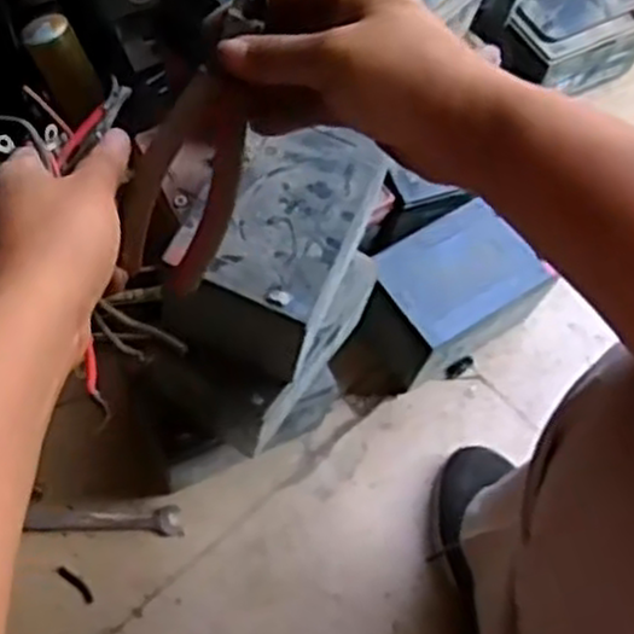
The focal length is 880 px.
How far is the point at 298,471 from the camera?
0.783 metres

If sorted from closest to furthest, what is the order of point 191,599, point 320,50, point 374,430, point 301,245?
point 320,50, point 301,245, point 191,599, point 374,430

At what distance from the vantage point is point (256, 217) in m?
0.547

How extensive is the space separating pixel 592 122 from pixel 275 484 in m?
0.517

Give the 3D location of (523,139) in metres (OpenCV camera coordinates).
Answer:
(0.075, -0.066, 0.335)

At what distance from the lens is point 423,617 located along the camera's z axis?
0.741m

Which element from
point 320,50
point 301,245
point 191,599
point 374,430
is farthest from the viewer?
point 374,430

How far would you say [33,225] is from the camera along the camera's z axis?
0.344 meters

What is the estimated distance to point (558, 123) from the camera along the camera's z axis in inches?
12.96

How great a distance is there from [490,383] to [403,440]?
10.3 cm

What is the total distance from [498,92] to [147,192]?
168 millimetres

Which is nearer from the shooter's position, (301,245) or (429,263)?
(301,245)

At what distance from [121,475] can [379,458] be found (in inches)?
8.88

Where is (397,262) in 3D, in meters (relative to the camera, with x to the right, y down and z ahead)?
(0.066, -0.046, 0.747)

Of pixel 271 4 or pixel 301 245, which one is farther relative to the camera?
pixel 301 245

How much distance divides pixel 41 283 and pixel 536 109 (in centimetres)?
19.5

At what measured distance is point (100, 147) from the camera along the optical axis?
410 mm

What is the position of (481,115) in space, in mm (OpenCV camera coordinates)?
(62, -77, 342)

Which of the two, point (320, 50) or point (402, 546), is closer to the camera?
point (320, 50)

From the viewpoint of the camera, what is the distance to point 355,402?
0.825 metres

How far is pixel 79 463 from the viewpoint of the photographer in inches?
29.76

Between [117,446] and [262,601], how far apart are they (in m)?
0.173

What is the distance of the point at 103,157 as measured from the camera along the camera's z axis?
1.322 ft
